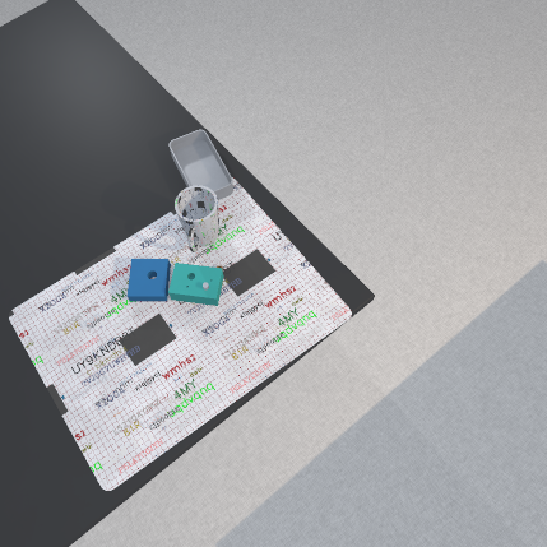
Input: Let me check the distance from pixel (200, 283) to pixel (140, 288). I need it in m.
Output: 0.114
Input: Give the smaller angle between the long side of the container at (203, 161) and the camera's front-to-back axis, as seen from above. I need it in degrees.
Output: 27
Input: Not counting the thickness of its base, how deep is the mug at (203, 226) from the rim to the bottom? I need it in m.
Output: 0.103
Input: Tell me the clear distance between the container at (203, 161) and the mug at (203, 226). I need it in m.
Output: 0.028
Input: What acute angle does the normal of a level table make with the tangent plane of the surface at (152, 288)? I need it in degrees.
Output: 89
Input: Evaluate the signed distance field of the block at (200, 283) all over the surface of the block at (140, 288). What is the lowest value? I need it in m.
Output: 0.007
